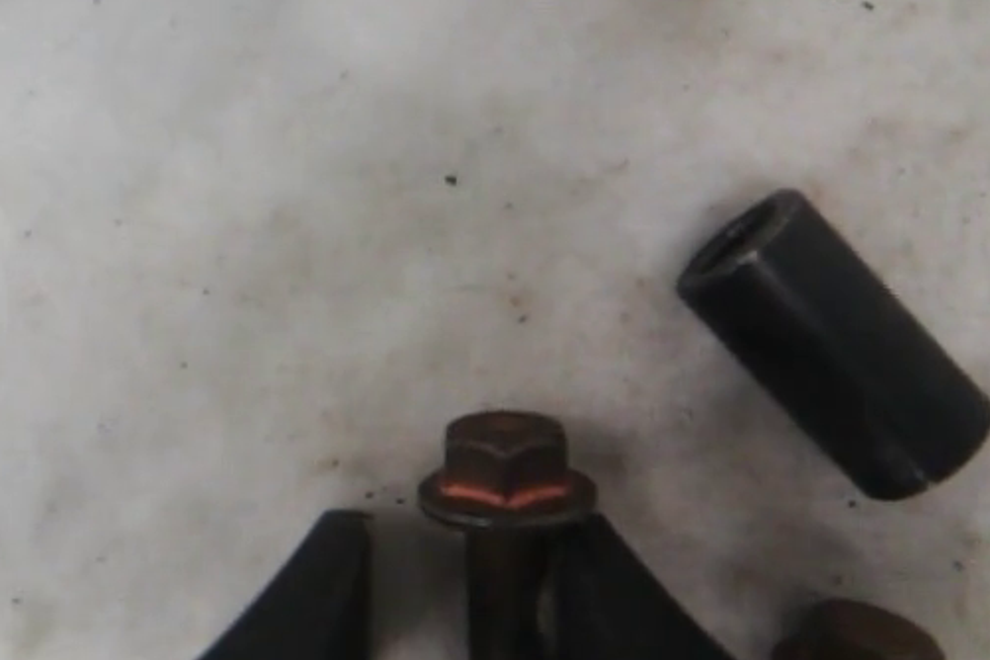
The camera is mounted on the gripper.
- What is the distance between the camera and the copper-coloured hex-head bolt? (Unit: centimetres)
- 11.2 centimeters.
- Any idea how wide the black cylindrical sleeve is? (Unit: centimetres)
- 1.7 centimeters.
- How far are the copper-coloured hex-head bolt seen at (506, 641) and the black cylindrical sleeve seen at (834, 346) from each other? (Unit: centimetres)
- 4.9 centimeters.
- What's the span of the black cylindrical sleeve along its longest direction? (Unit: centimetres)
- 3.6 centimeters.
